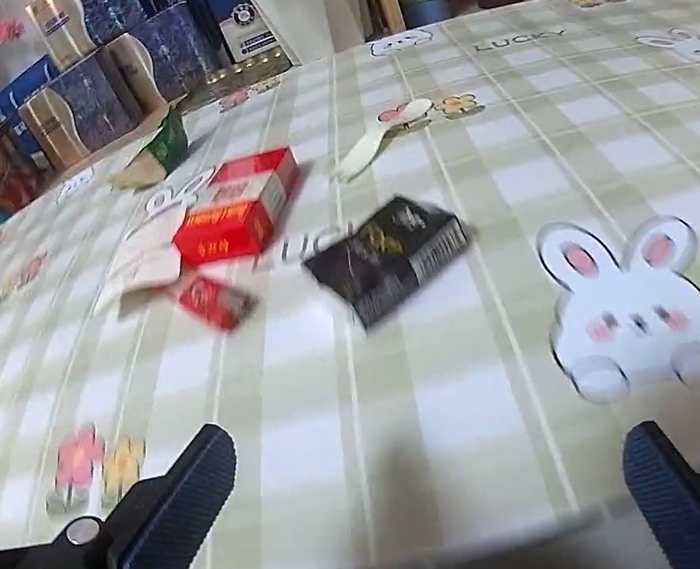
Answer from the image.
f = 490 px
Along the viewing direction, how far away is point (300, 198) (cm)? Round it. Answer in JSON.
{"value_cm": 32}
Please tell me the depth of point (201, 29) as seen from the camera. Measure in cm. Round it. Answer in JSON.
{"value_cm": 75}
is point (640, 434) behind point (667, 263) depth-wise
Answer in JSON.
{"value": false}
